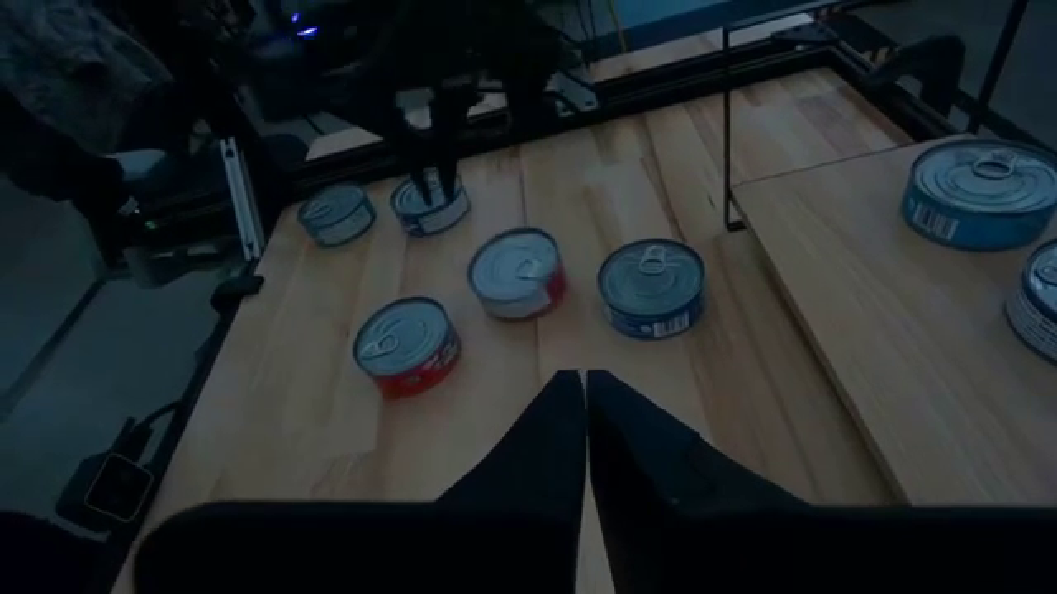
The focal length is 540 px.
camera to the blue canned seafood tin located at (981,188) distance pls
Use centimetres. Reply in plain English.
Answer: The blue canned seafood tin located at (981,188) sits 34.3 centimetres from the camera.
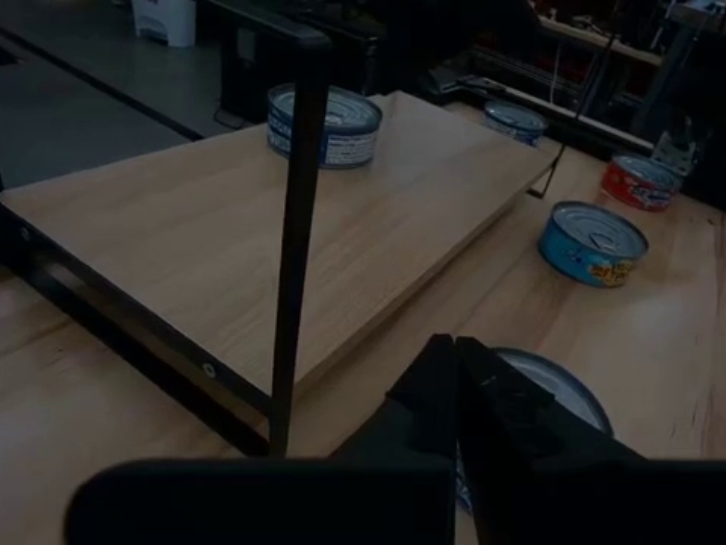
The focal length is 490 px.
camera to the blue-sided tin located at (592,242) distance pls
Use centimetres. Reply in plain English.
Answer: The blue-sided tin located at (592,242) sits 39.3 centimetres from the camera.
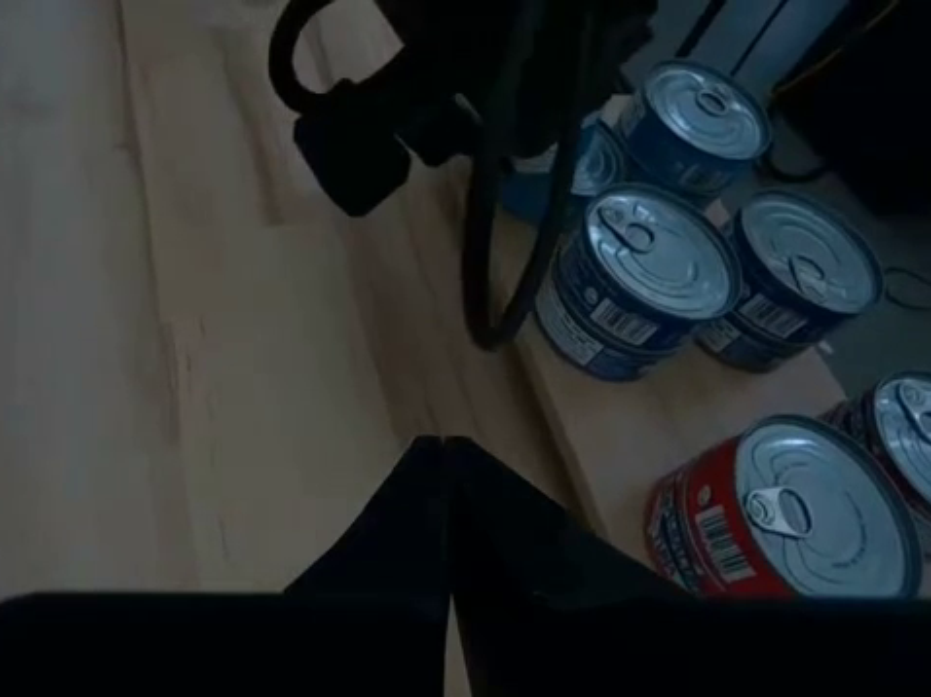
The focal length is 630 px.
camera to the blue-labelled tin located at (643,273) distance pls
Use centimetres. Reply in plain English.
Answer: The blue-labelled tin located at (643,273) sits 30.6 centimetres from the camera.
